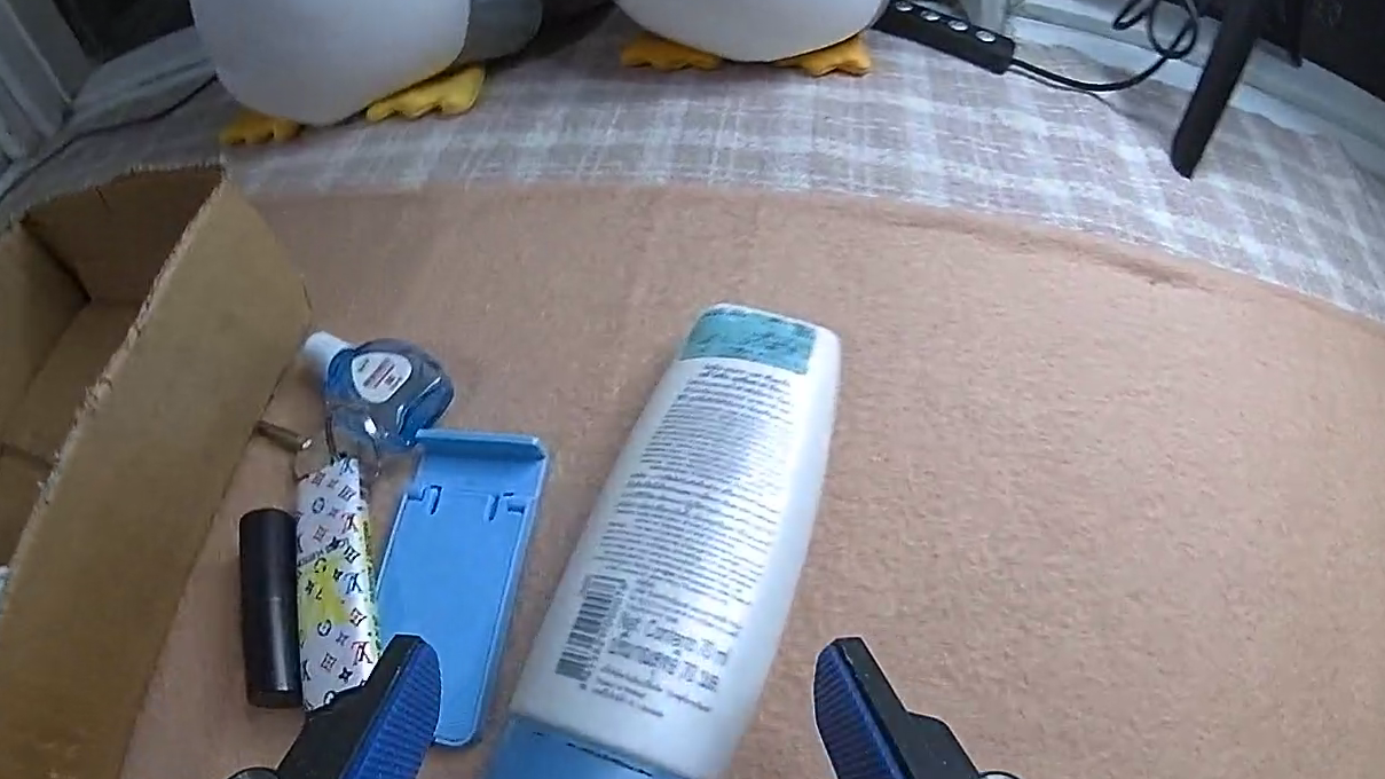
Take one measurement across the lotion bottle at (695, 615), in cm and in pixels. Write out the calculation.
Real span ≈ 4.5 cm
Endpoints: (569, 563), (776, 650)
Span in pixels = √((776 - 569)² + (650 - 563)²) = 225 px
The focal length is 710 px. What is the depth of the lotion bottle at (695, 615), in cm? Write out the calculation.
Distance from the camera = focal length × real span / span in pixels = 710 × 4.5 / 225 = 14.2 cm
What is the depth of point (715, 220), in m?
0.216
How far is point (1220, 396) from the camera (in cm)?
15.9
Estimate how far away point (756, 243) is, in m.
0.209
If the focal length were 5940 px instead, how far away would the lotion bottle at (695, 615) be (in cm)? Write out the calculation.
Distance from the camera = focal length × real span / span in pixels = 5940 × 4.5 / 225 = 118.8 cm
